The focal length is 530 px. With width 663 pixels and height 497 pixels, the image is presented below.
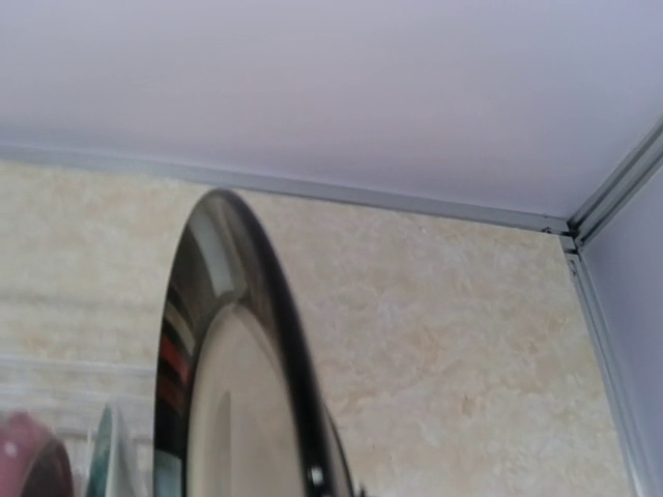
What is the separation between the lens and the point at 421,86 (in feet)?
1.726

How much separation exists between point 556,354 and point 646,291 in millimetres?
147

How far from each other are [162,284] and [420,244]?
0.942ft

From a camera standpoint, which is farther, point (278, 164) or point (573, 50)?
point (278, 164)

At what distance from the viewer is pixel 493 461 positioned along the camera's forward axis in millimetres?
463

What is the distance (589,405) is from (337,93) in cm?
42.7

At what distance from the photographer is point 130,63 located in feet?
1.599

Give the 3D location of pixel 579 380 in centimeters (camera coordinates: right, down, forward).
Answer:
(27.8, 14.4, 53.8)

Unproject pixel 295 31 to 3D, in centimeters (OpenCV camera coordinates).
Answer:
(-2.8, -20.2, 47.0)

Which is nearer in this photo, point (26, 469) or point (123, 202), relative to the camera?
point (26, 469)

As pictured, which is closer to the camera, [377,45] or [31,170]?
[377,45]

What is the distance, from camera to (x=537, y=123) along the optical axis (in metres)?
0.568

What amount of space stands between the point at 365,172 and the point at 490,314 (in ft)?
0.724

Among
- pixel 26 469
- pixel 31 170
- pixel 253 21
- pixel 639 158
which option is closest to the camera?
pixel 26 469

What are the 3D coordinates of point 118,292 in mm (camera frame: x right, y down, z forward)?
(-195, 41, 477)

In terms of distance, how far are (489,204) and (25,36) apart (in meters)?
0.578

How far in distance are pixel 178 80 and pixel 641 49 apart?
1.573ft

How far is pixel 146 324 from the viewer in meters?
0.466

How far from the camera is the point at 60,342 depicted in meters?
0.436

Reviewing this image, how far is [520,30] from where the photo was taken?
47.0cm

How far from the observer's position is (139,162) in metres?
0.582

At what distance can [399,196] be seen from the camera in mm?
649

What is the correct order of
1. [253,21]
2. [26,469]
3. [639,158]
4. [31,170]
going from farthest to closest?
1. [639,158]
2. [31,170]
3. [253,21]
4. [26,469]
